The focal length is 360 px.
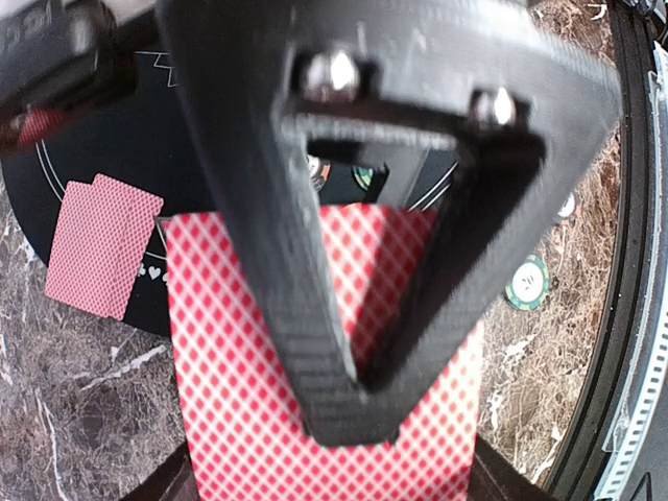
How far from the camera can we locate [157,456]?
0.211 m

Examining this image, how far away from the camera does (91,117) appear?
0.221m

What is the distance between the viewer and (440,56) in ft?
0.115

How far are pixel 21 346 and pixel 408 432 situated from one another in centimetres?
30.1

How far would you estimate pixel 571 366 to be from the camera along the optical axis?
0.229m

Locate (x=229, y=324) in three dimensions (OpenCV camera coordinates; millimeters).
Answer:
(-18, 14, 65)

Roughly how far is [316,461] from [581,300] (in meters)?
0.265

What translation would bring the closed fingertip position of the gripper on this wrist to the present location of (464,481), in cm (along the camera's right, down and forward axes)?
(3.0, -0.1, -2.5)

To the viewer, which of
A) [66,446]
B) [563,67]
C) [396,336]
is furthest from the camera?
[66,446]

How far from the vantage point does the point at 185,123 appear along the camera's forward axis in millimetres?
225

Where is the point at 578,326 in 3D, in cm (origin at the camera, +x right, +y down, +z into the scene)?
(20.2, 5.9, 23.1)

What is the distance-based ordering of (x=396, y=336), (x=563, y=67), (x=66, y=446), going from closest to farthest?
(x=563, y=67) < (x=396, y=336) < (x=66, y=446)

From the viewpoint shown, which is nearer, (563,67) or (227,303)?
(563,67)

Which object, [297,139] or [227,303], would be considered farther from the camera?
[227,303]

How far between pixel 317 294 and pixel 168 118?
0.230 metres

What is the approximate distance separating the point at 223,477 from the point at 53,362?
238 millimetres

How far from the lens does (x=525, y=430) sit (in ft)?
0.735

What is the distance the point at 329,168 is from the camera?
22.6 centimetres

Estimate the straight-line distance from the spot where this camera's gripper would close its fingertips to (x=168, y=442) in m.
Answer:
0.183

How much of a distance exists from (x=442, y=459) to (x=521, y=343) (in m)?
0.201

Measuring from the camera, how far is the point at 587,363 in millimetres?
230

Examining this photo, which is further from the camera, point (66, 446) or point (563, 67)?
point (66, 446)

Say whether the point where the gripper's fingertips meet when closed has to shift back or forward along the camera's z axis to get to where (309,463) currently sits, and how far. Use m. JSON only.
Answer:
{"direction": "back", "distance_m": 0.026}

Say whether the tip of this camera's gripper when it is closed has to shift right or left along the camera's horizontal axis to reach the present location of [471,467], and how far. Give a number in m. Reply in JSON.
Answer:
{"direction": "right", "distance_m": 0.031}

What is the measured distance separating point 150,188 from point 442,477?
0.758 feet

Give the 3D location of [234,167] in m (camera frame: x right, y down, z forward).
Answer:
(-0.010, -0.009, 0.038)

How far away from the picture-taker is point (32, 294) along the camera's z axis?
0.213 metres
